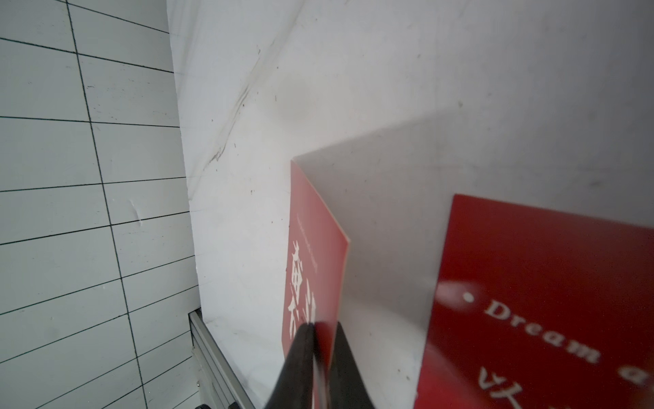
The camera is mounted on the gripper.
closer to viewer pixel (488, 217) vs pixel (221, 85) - Pixel (488, 217).
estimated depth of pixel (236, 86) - 19 cm.
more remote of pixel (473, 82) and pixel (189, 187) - Pixel (189, 187).
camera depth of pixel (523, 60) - 6 cm.
